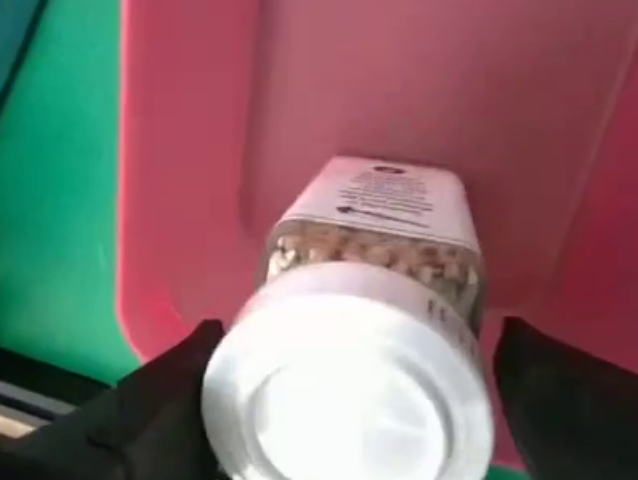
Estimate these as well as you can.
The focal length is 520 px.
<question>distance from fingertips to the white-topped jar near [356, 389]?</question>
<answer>33 millimetres</answer>
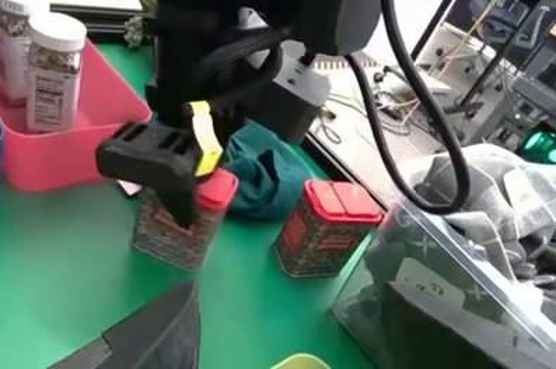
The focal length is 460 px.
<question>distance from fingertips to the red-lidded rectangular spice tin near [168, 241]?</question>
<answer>274 millimetres</answer>
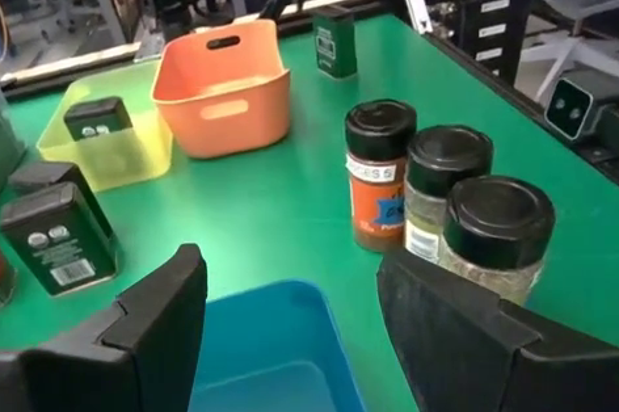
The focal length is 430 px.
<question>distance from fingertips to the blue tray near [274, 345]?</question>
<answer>160 millimetres</answer>
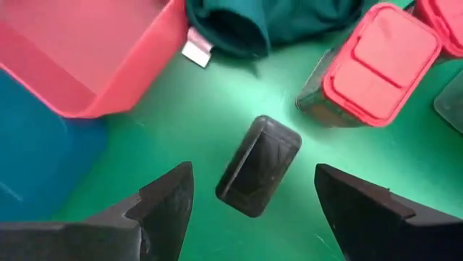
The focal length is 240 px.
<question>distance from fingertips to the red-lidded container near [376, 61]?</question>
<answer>97 millimetres</answer>
